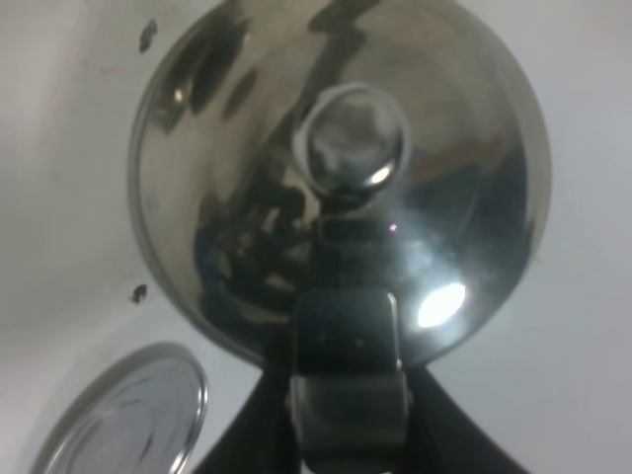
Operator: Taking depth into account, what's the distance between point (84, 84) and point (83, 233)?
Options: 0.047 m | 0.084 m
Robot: 0.047 m
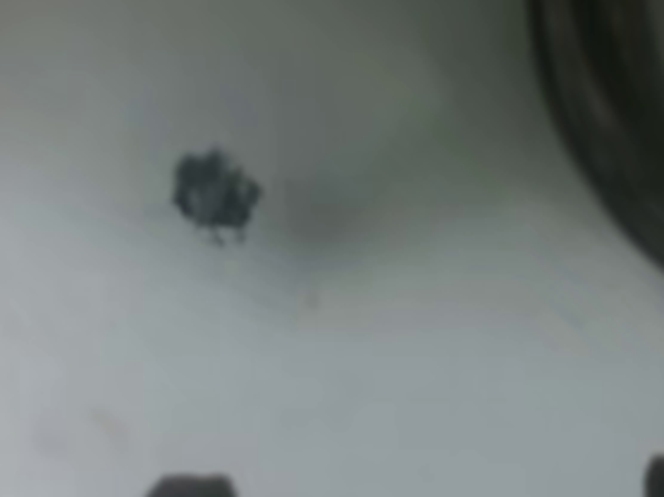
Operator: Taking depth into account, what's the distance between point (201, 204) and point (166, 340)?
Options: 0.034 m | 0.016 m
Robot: 0.016 m
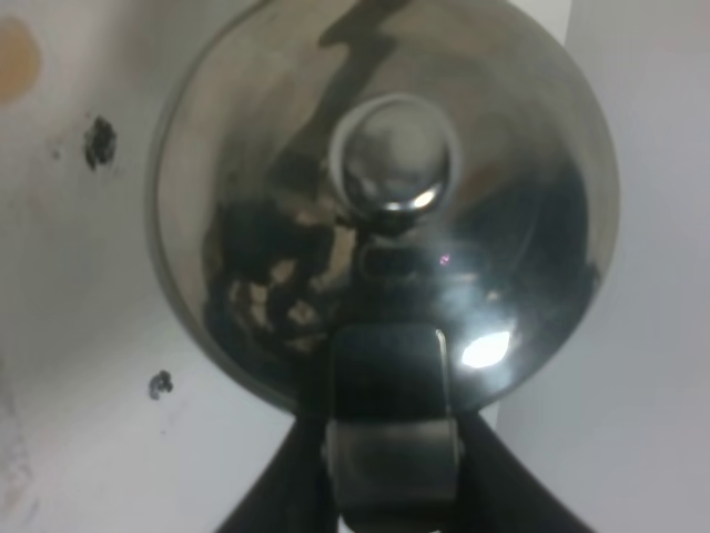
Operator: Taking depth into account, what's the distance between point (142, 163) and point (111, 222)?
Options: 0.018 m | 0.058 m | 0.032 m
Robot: 0.018 m
